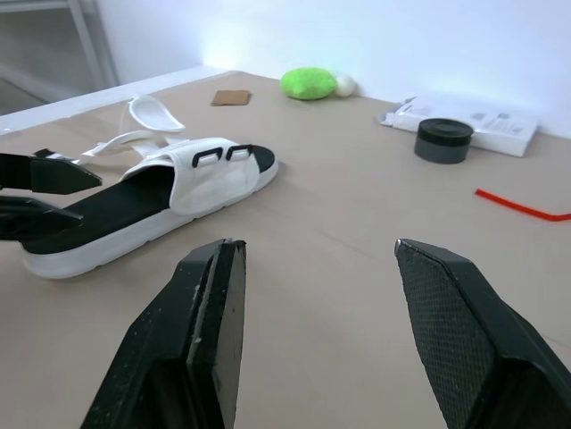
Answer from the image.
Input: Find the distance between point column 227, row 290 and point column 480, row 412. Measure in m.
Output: 0.051 m.
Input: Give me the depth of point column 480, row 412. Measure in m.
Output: 0.061 m.
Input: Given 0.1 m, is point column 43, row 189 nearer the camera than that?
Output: Nope.
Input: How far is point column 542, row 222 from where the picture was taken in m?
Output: 0.350 m.
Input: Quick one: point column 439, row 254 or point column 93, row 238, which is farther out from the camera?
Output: Point column 93, row 238.
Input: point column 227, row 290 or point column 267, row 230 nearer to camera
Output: Point column 227, row 290.
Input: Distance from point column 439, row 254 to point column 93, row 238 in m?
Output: 0.287 m.
